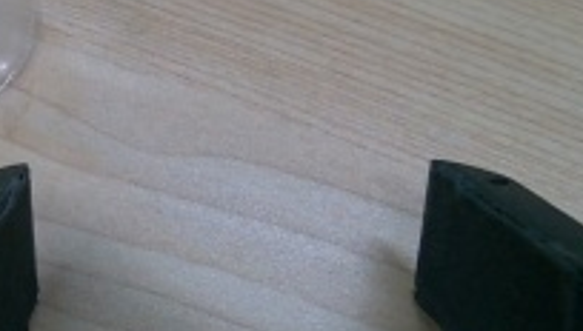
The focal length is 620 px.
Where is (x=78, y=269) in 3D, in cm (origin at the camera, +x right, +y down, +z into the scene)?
(-3.6, 1.8, 10.2)

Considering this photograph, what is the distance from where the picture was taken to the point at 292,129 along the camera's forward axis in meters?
0.124

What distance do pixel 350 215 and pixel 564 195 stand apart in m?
0.041

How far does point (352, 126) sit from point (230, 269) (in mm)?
39

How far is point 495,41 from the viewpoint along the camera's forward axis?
0.476ft

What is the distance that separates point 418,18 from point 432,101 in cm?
2.3

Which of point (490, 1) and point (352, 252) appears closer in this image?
point (352, 252)

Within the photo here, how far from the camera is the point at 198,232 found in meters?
0.110

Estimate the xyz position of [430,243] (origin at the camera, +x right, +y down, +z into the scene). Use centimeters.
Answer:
(1.9, 1.1, 9.2)

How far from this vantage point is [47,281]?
0.100 meters

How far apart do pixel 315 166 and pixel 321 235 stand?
0.046 ft

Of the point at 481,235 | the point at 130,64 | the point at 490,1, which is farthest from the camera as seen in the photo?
the point at 490,1

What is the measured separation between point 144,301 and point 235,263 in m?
0.017

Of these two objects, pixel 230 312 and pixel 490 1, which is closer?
pixel 230 312

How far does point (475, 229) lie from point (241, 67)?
0.065 meters

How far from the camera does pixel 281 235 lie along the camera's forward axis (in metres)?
0.112

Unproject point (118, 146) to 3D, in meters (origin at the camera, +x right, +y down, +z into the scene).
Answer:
(-0.033, -0.004, 0.115)

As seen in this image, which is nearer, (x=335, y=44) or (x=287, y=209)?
(x=287, y=209)

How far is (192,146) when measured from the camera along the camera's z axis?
11.8 cm

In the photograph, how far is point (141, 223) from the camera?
109 mm

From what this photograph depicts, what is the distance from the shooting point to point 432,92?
0.135 metres

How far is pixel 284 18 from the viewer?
0.139 m

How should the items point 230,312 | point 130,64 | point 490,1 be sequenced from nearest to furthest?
point 230,312
point 130,64
point 490,1
